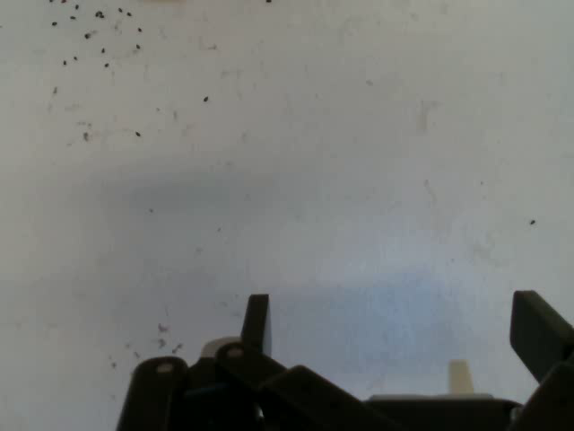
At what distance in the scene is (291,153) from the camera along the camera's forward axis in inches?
11.15

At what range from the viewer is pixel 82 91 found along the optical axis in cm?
30.6

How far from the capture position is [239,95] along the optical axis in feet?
0.979

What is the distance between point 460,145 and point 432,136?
15mm

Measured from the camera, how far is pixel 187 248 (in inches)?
10.53

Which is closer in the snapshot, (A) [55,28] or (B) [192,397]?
(B) [192,397]

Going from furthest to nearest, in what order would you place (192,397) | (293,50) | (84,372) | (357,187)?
(293,50) > (357,187) > (84,372) > (192,397)

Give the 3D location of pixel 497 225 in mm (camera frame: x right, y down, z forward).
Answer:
(100, 5, 261)

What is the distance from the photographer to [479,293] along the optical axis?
250mm

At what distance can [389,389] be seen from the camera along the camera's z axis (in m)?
0.238

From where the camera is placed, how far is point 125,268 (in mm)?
266

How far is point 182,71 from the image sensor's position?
0.307 m

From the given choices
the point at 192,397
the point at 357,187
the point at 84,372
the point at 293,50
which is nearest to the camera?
the point at 192,397

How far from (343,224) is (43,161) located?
0.162 m

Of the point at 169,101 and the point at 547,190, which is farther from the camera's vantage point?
the point at 169,101

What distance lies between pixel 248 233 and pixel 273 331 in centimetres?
5.0

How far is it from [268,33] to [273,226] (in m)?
0.118

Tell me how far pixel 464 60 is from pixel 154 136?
17.2 centimetres

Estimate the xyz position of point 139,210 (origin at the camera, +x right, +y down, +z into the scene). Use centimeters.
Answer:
(-7.5, -0.2, 27.7)

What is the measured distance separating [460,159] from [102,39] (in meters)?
0.213

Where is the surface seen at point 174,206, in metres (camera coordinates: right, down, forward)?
(-0.058, -0.004, 0.276)

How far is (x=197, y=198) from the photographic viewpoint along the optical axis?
0.277m

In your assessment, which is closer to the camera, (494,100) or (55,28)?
(494,100)
